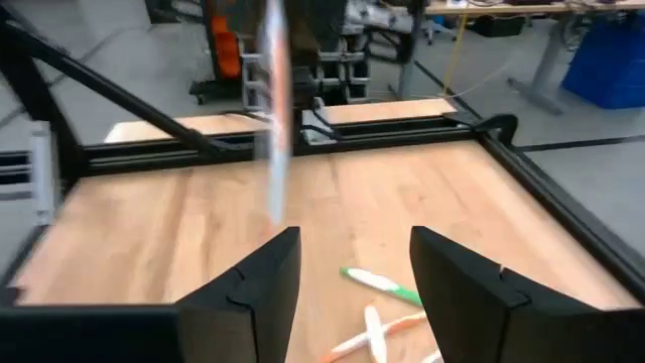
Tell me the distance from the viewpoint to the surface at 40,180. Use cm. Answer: ~46.5 cm
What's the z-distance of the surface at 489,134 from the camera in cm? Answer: ~62.8 cm
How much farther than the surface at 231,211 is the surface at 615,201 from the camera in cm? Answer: ~128.9 cm
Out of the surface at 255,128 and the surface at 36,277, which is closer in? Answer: The surface at 36,277
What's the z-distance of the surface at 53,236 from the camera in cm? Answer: ~44.3 cm
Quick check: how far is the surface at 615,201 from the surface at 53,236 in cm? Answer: ~237.2 cm
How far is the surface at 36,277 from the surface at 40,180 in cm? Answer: ~15.1 cm
